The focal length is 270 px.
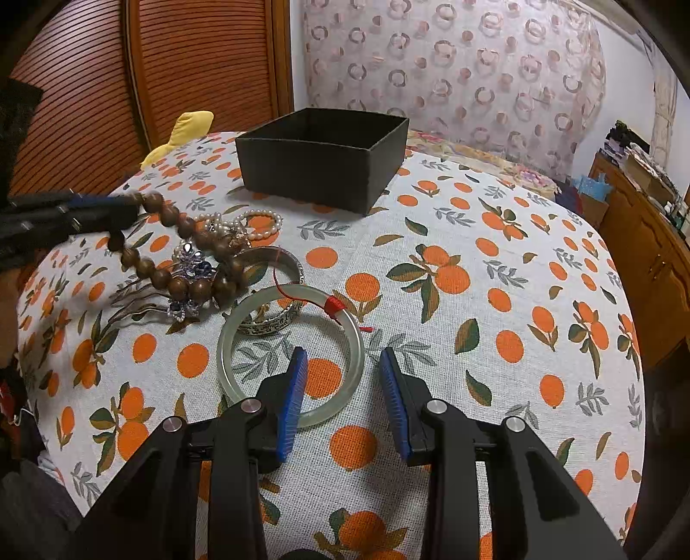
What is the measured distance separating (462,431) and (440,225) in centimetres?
17.3

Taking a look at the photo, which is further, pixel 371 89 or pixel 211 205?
pixel 371 89

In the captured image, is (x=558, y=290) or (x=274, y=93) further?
(x=274, y=93)

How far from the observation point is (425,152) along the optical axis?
1016mm

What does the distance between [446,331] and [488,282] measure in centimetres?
5.6

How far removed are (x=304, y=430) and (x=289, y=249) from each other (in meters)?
0.12

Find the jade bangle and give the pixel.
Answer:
(224, 345)

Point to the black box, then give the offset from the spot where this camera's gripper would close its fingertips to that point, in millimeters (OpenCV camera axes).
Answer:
[324,160], offset (-16, -134, 52)

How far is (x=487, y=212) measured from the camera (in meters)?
0.22

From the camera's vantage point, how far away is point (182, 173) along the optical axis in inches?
11.35

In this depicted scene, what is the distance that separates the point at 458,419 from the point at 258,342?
0.11 m

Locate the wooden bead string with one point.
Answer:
(173, 241)

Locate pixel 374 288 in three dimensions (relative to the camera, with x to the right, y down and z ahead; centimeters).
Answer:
(1.9, -0.1, 16.1)

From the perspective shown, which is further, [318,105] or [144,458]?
[318,105]

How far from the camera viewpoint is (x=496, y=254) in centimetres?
18.3

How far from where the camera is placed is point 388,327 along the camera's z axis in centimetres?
14.3

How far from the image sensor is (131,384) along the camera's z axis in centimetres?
11.3

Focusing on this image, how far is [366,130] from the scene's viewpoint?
26.0 cm

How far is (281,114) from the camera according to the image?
1.20 m

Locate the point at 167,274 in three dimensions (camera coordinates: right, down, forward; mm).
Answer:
(-107, -10, 137)
